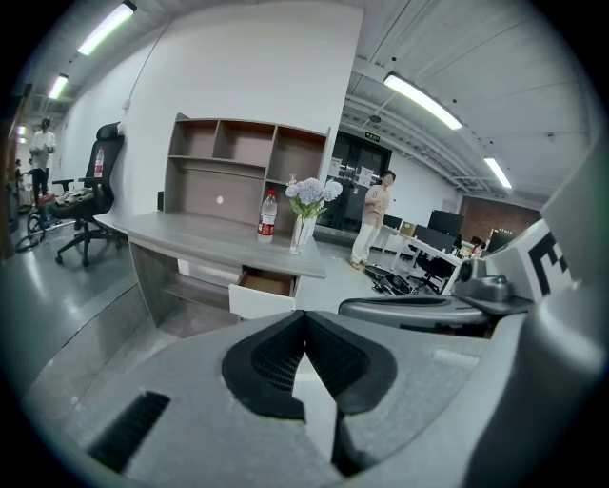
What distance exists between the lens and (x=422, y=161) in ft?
9.317

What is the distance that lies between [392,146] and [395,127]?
702mm

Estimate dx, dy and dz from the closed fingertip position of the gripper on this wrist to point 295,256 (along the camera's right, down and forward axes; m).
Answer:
(-0.047, 0.009, 0.447)

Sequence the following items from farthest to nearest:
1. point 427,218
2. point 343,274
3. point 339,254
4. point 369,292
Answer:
point 427,218
point 339,254
point 343,274
point 369,292

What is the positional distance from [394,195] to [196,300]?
14.032 ft

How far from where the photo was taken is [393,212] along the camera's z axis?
11.390 ft

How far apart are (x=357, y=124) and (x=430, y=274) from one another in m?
3.410

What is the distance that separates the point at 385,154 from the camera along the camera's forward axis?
3117 mm

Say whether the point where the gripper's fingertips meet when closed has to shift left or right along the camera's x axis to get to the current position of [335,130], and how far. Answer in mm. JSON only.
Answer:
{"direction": "right", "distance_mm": 163}

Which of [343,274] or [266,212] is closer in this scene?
[266,212]

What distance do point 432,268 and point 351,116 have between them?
3364 millimetres

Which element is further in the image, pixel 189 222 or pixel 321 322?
pixel 189 222

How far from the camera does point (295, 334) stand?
0.090m

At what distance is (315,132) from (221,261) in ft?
2.284

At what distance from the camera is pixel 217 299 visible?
0.742 m

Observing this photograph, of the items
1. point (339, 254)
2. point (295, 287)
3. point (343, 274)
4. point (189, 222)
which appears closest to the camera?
point (295, 287)

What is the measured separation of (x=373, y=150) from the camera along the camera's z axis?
10.166ft

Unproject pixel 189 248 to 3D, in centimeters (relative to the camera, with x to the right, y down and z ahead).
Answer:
(-40.3, 2.6, 42.2)

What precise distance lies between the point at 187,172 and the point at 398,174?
166.27 inches

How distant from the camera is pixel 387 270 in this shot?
2.574m

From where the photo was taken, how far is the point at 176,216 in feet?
2.112

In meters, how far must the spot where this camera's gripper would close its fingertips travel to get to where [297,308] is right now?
1.248

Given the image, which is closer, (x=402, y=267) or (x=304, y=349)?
(x=304, y=349)

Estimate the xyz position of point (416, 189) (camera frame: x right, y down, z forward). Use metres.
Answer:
(3.079, -1.433, 3.288)

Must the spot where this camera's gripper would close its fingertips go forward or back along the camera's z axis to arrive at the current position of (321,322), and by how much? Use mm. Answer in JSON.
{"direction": "back", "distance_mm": 24}

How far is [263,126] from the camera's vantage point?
586mm

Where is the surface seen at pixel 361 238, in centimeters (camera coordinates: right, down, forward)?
(93.8, -3.4, 232.9)
